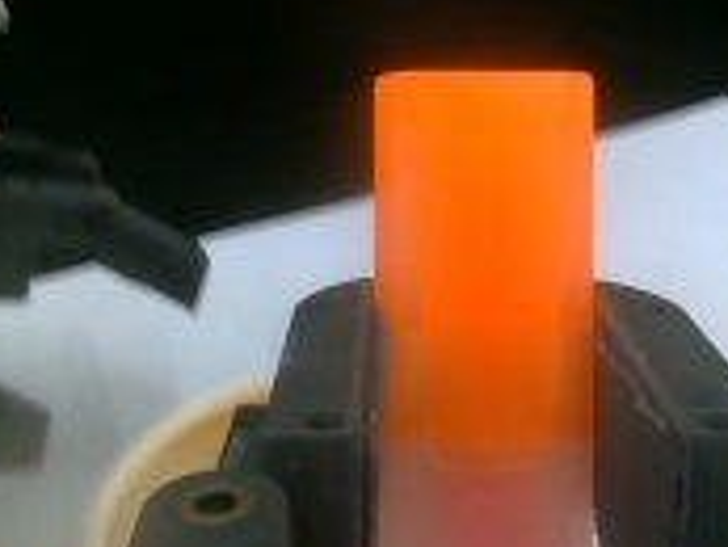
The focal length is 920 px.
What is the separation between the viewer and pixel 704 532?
0.218 ft

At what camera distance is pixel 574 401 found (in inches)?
3.23

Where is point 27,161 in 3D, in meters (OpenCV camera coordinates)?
(-0.115, -0.038, 0.318)

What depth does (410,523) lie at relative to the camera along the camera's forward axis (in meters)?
0.08

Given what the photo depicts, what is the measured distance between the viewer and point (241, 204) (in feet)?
2.84

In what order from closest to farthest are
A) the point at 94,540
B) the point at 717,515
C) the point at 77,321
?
the point at 717,515
the point at 94,540
the point at 77,321

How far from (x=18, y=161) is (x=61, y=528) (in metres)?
0.13

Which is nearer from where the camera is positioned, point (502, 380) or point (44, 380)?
point (502, 380)

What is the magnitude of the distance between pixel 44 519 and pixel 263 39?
569 millimetres

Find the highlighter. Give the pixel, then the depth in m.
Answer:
(481, 431), 0.080 m

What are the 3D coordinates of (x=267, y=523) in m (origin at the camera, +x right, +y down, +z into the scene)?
(-0.007, 0.018, 0.066)

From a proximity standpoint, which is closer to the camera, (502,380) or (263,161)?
(502,380)

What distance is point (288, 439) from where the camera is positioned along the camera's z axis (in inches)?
2.75

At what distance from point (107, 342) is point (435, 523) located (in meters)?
0.36

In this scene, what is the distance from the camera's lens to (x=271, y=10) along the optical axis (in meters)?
0.81

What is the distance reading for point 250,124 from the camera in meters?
0.84

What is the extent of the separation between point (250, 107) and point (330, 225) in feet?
1.24

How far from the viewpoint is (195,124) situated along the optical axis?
0.82 m
